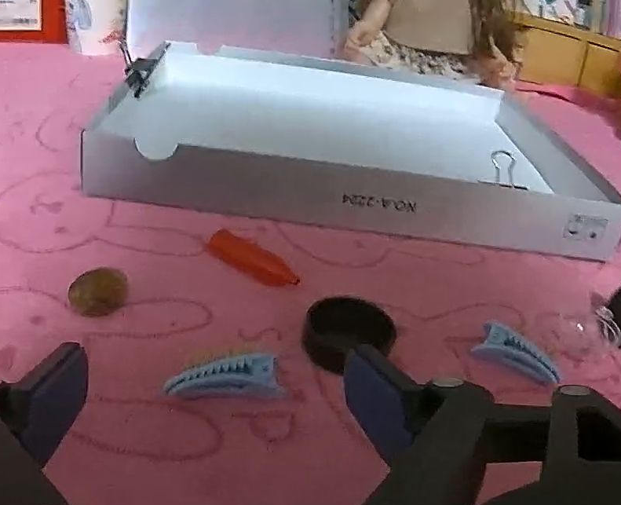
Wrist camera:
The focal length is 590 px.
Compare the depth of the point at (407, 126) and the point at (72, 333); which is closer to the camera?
the point at (72, 333)
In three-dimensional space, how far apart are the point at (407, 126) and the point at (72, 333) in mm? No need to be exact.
321 mm
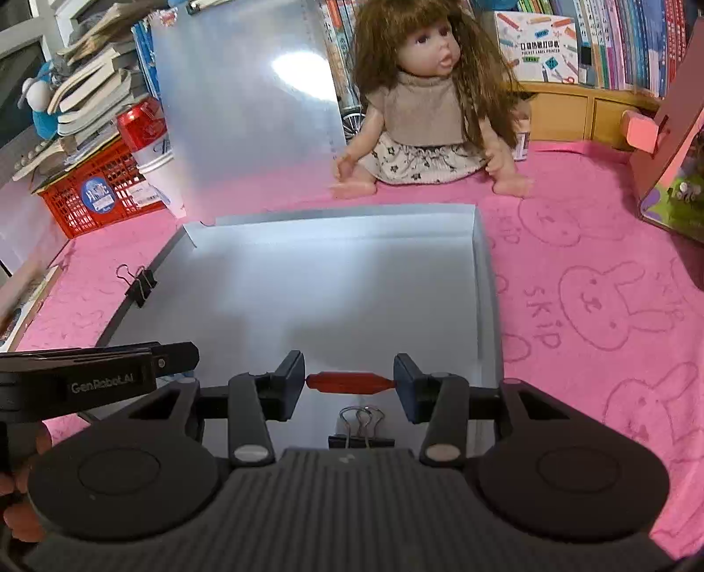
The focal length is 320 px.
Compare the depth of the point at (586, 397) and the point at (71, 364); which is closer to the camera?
the point at (71, 364)
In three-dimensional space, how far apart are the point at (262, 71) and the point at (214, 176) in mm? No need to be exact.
148 mm
